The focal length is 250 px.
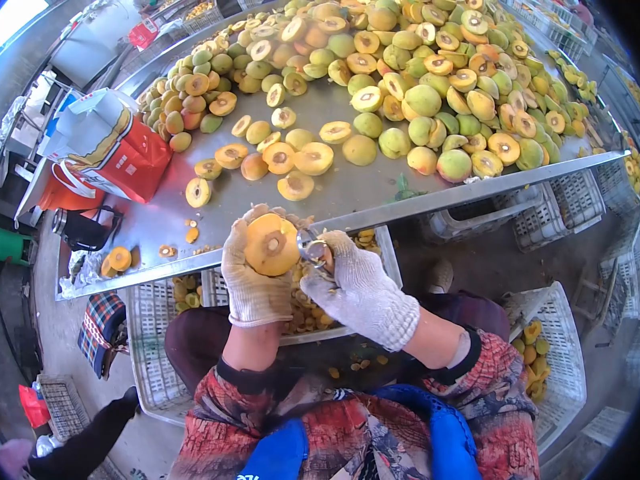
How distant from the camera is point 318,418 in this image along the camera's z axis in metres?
0.246

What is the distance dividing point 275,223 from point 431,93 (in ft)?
1.192

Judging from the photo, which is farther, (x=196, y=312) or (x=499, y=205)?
(x=499, y=205)

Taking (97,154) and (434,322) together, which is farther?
(97,154)

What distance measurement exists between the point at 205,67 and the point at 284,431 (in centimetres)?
77.1

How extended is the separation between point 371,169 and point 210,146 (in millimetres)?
374

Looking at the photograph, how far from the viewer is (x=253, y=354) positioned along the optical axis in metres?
0.252

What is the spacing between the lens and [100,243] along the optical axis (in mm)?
487

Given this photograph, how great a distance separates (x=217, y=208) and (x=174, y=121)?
0.293 metres

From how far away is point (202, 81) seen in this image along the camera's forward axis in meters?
0.462

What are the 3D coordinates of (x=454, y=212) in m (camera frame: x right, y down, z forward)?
(0.479, -0.095, 0.771)

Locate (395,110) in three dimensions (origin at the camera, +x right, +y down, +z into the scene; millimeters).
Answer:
(156, -257, 426)

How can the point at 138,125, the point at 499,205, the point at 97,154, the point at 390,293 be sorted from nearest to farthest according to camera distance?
the point at 390,293 < the point at 97,154 < the point at 138,125 < the point at 499,205

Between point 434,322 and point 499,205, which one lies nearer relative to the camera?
point 434,322

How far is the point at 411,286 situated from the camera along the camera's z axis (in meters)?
0.684

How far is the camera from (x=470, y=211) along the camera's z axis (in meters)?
0.765

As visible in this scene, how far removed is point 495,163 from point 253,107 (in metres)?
0.552

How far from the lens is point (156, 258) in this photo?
0.467 meters

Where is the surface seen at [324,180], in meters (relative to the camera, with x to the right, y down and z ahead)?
(0.009, -0.110, 0.444)

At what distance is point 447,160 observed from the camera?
0.368 m

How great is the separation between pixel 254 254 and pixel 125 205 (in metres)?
0.575

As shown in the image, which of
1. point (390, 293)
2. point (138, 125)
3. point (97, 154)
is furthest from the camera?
point (138, 125)

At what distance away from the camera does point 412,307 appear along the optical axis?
22.7 cm
